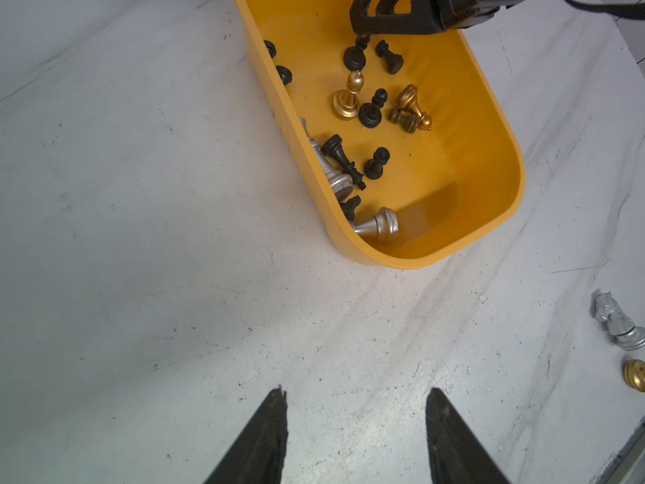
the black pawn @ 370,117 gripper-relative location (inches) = 0.8 right, 2.7 up, 7.8 forward
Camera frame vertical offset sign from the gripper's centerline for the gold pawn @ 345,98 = up
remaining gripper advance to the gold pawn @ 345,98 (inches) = 7.6
